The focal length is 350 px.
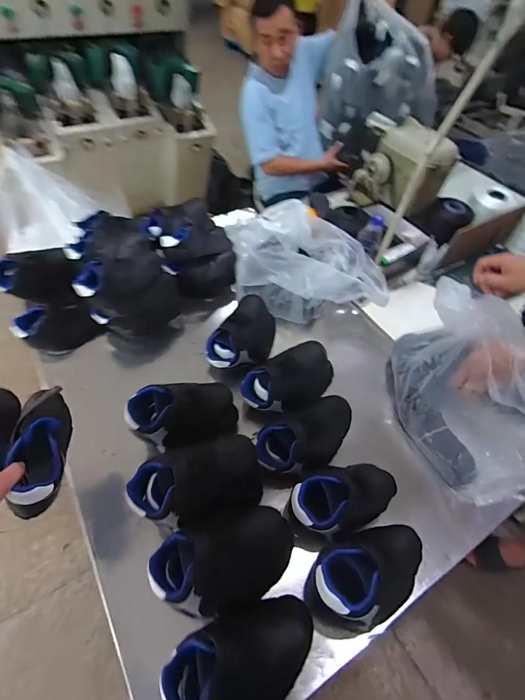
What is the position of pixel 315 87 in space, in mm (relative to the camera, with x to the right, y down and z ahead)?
(251, -1251, 1688)

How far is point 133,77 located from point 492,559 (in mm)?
2591

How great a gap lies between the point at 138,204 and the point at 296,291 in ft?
5.420

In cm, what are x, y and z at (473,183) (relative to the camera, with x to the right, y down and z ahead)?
(81.0, -63.7, 135.6)

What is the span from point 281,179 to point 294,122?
0.249 m

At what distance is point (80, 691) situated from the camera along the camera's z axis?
104.0 cm

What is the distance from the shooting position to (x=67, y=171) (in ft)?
5.924

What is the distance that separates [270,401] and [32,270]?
0.633m

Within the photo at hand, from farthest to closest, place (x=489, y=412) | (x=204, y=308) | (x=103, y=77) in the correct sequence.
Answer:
(x=103, y=77), (x=204, y=308), (x=489, y=412)

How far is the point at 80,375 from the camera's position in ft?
2.966

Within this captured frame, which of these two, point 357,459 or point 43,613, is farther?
point 43,613

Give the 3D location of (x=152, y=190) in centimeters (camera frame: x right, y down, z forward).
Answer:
(-63.9, -92.8, 205.4)

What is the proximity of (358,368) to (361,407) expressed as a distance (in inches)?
4.13

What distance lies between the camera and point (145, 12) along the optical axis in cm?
165.6

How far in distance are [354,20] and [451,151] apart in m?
0.746

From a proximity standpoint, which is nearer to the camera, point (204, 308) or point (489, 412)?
point (489, 412)

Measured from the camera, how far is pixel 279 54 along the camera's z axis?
1421mm

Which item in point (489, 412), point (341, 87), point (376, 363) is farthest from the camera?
point (341, 87)

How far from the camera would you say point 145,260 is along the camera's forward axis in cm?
84.7

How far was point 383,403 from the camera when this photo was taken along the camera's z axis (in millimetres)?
873

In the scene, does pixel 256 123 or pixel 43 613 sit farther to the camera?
pixel 256 123

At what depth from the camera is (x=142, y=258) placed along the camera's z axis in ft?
2.769

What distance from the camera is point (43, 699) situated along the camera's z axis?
3.390 feet
